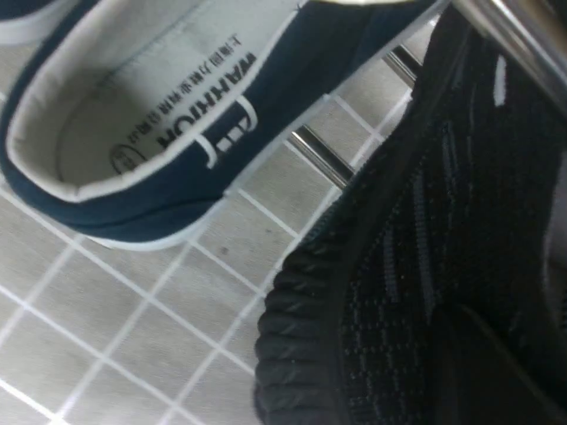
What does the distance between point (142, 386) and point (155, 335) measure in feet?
0.09

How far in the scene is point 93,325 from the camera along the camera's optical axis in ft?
0.93

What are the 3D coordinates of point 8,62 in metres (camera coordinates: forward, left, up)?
(0.278, 0.146, 0.080)

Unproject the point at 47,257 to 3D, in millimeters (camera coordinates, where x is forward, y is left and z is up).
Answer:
(278, 125, -24)

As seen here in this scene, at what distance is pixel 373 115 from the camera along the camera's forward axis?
0.34m

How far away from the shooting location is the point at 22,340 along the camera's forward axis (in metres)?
0.28

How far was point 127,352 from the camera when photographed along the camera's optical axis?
289 mm

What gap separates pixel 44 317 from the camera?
0.911ft

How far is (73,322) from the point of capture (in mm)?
281

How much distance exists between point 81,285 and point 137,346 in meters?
0.05

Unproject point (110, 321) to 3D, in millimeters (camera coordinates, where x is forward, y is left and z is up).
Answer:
(286, 94, -59)

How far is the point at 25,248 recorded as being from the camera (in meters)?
0.28

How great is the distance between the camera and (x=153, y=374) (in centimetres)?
29.3

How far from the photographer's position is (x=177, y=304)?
29.6 cm
